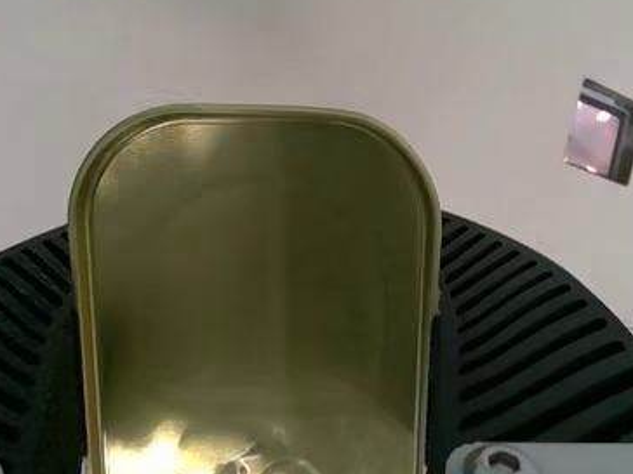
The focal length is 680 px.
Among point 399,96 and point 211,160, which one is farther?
point 399,96

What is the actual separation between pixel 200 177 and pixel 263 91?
21.7 cm

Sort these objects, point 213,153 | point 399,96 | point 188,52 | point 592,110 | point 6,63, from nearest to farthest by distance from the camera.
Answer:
point 213,153
point 6,63
point 188,52
point 399,96
point 592,110

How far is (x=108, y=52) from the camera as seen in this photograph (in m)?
0.278

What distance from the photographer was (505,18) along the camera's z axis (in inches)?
14.63

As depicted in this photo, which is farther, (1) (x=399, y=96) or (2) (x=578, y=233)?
(2) (x=578, y=233)

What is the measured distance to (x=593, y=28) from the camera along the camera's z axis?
405 mm

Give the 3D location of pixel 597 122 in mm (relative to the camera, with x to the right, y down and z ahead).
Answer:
(175, -72, 420)

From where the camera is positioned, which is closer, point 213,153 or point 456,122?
point 213,153

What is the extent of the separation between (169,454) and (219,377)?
0.015 metres

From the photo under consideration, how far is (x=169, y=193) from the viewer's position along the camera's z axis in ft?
0.341

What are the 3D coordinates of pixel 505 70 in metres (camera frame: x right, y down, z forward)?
(0.106, -0.094, 0.378)

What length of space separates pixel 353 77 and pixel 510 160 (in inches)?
4.52

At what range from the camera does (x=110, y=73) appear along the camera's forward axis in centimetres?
27.9

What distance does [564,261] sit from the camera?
427 millimetres

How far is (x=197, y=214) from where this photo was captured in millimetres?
105

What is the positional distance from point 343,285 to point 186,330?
2.6 cm

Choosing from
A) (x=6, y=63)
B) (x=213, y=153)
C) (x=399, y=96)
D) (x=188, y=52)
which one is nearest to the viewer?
(x=213, y=153)

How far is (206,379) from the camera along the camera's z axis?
0.359 ft

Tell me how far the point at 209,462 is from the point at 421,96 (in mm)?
278

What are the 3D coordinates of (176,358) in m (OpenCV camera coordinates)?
(-0.022, 0.019, 0.108)

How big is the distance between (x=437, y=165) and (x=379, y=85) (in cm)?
5.7

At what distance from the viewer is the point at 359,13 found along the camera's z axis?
0.329 metres
